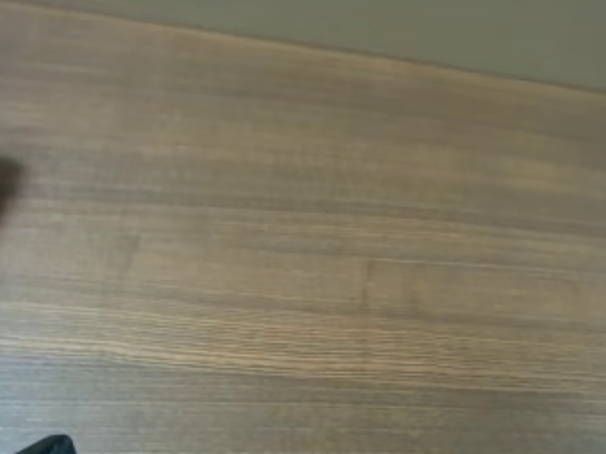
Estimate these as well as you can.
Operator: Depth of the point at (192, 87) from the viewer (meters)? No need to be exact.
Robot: Roughly 0.58 metres.
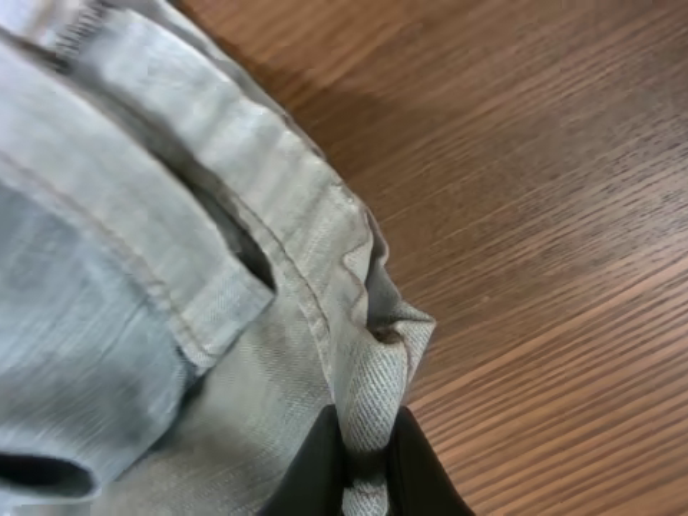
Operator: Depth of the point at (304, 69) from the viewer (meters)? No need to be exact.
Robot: Roughly 0.15 metres.
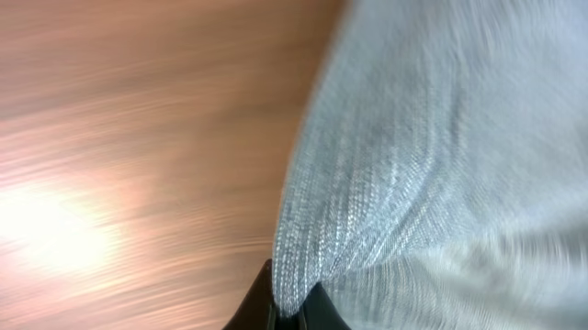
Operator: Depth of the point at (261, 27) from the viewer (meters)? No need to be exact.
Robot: Roughly 0.25 metres.
